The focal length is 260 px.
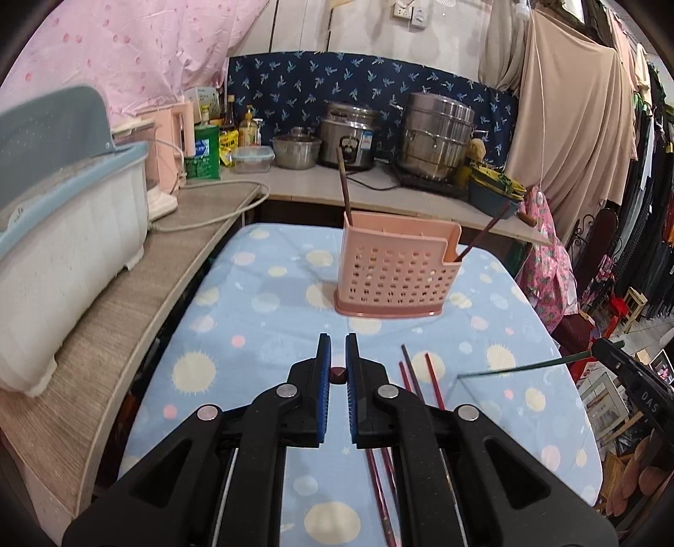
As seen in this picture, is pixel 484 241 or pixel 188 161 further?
pixel 484 241

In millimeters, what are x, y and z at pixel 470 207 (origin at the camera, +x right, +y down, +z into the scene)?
(502, -248, 866)

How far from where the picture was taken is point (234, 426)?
6.2 centimetres

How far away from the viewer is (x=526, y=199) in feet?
3.381

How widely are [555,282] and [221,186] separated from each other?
51.52 inches

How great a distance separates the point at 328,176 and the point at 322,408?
2.943ft

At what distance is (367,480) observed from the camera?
0.206m

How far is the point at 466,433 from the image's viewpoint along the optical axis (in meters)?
0.052

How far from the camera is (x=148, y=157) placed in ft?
1.511

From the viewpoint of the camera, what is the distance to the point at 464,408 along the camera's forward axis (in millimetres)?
61

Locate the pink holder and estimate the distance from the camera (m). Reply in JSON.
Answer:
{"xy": [398, 269], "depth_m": 0.352}

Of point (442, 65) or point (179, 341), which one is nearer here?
point (179, 341)

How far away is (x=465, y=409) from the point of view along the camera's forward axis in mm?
60

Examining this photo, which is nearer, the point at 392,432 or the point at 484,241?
the point at 392,432

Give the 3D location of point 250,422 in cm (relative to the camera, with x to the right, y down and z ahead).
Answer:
(-2.3, 4.0, 5.8)

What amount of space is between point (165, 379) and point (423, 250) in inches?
15.19

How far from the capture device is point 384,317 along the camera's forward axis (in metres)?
0.400

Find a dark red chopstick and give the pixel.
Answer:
(338, 374)

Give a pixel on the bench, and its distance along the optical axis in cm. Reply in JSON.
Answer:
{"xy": [261, 319], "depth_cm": 37.1}

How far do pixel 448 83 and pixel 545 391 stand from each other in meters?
1.269
